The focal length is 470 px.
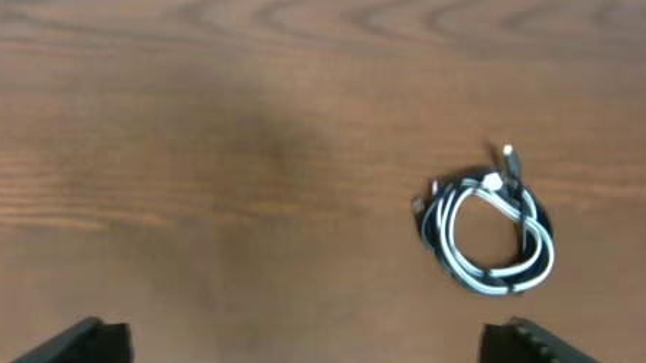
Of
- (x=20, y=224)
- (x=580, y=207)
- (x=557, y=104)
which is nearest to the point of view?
(x=20, y=224)

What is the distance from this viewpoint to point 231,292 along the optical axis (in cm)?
41.0

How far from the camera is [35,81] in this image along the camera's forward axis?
18.20 inches

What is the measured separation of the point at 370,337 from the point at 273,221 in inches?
5.33

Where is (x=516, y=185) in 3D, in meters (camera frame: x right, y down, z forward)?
(0.194, 0.004, 0.477)

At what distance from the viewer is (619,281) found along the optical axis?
0.473 metres

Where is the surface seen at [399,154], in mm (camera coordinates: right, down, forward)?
(79, -29, 493)

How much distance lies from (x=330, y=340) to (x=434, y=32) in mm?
379

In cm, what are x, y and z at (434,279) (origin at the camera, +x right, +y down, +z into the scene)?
(10.4, 9.2, 44.4)

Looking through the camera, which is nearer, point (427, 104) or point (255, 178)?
point (255, 178)

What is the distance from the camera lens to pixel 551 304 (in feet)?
1.483

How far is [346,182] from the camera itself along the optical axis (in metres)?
0.470

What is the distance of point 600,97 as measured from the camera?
1.862ft

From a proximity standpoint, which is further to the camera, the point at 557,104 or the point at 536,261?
the point at 557,104

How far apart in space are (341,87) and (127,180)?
24.1 cm

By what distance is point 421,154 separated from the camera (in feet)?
1.631

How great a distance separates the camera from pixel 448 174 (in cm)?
49.2

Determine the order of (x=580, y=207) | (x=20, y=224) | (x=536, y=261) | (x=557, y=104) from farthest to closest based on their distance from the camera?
(x=557, y=104), (x=580, y=207), (x=536, y=261), (x=20, y=224)

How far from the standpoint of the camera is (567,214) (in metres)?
0.495

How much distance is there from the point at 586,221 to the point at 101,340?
20.12 inches

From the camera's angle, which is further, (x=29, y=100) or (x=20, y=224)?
(x=29, y=100)

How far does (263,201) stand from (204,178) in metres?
0.061

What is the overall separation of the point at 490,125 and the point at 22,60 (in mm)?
503
